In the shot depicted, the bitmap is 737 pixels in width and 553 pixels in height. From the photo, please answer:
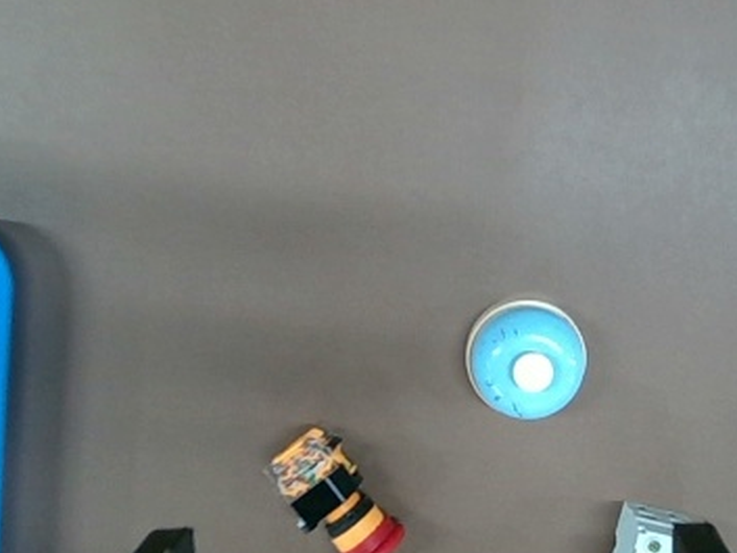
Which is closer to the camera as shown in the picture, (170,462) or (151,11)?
(151,11)

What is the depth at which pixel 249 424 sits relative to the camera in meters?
0.462

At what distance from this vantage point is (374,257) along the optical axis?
441 mm

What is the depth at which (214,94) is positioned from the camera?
44.2 cm

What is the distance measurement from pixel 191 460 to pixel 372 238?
0.160 meters

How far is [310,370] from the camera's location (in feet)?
1.488

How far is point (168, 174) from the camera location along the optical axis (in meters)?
0.451

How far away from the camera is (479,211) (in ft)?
1.409

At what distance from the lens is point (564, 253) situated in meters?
0.426

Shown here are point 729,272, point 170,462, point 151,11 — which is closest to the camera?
point 729,272

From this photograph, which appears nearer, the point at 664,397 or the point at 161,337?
the point at 664,397

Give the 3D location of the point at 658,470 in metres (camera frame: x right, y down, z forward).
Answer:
(0.161, 0.108, 0.434)

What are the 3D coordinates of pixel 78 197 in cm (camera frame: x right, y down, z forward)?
(-15.4, -4.3, 45.9)

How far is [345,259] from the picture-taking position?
0.443 meters

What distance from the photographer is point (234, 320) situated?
0.456 metres

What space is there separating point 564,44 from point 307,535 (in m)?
0.304

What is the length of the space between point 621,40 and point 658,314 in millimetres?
148

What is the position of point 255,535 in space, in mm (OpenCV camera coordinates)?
(-61, 144, 470)

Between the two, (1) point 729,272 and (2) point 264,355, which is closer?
(1) point 729,272

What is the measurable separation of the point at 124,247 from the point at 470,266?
188 millimetres

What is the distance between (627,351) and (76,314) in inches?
11.87

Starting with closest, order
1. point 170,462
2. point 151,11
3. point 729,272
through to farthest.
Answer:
point 729,272 < point 151,11 < point 170,462

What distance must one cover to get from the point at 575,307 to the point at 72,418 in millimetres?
284
